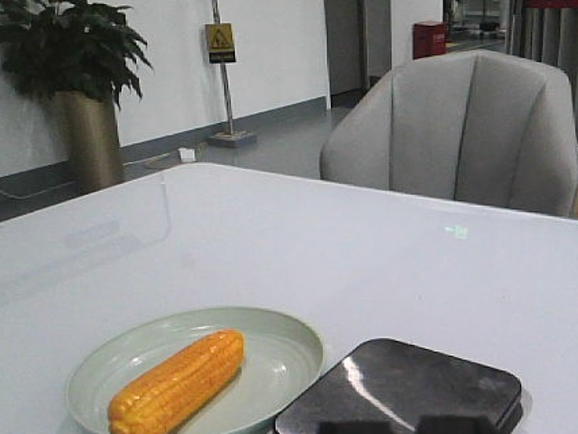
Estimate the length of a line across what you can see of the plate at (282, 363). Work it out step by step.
Real size ≈ 19.0 cm
Edge pixels: (68, 407), (321, 356)
Apparent size = sqrt((321 - 68)^2 + (407 - 356)^2) = 258 px
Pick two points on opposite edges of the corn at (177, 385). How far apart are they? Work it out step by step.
Real size ≈ 4.3 cm
Edge pixels: (161, 364), (196, 410)
Apparent size = sqrt((196 - 161)^2 + (410 - 364)^2) = 58 px
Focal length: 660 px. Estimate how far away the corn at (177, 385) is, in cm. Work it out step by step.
Depth = focal length * real size / apparent size = 660 * 4.3 / 58 = 48.9 cm
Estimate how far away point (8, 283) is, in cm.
74.8
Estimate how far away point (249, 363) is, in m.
0.57
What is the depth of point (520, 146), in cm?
115.7
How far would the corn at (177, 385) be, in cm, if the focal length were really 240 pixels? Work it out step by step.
Depth = focal length * real size / apparent size = 240 * 4.3 / 58 = 17.8 cm
